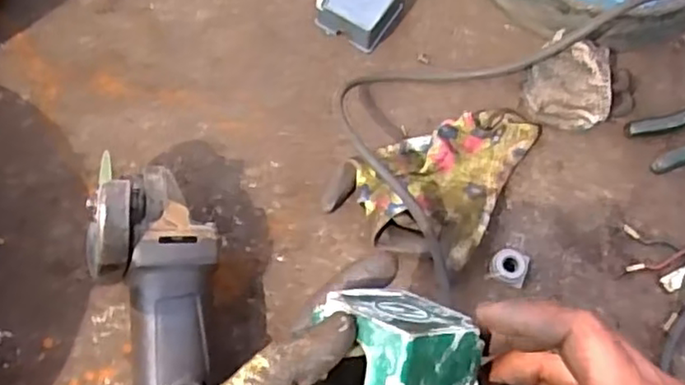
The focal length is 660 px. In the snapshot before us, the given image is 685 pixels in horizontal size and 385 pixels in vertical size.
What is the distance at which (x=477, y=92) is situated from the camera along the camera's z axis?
587 mm

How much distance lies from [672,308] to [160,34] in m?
0.499

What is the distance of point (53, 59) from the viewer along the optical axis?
59.7 centimetres

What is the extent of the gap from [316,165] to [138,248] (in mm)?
170

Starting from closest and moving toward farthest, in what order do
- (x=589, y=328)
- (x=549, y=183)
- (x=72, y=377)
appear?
1. (x=589, y=328)
2. (x=72, y=377)
3. (x=549, y=183)

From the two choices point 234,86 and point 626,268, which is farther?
point 234,86

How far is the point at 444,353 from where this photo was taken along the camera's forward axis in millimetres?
288

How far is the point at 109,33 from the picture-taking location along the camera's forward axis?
60.9cm

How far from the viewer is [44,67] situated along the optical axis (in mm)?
593

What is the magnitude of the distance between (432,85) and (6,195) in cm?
38.2

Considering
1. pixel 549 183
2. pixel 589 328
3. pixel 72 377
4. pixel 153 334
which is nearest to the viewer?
pixel 589 328

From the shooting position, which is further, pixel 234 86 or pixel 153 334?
pixel 234 86

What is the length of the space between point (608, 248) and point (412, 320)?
0.310 meters

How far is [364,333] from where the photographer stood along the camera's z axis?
0.286 meters

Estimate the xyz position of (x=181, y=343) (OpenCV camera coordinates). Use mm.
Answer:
(-113, 106, 462)

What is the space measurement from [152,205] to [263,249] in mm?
103

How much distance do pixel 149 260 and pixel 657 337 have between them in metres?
0.392

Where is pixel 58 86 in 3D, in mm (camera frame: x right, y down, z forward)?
(-256, -96, 588)

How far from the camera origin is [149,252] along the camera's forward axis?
1.525 feet

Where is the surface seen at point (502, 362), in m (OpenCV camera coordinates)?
(0.080, 0.085, 0.329)

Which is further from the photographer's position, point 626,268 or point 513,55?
point 513,55

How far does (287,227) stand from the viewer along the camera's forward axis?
0.552 metres

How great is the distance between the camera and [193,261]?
0.478m
